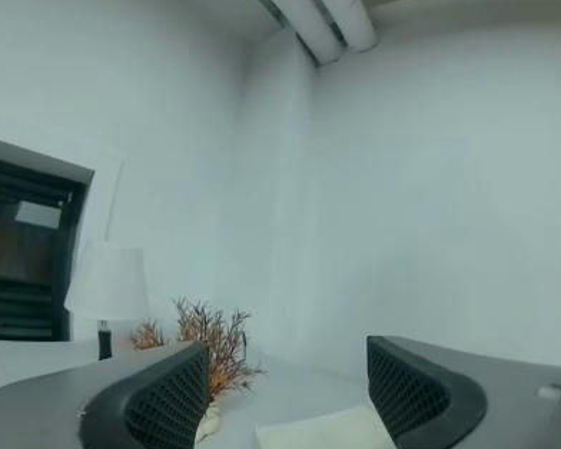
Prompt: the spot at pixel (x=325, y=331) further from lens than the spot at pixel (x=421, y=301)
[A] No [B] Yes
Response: [B]

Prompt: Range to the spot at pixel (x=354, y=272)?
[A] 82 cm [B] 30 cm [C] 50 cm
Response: [A]

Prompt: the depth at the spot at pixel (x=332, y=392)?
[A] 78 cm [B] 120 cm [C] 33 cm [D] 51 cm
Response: [D]

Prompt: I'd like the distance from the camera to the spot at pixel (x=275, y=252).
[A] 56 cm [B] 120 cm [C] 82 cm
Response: [C]

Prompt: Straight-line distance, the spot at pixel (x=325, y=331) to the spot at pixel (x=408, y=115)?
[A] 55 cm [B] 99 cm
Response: [B]

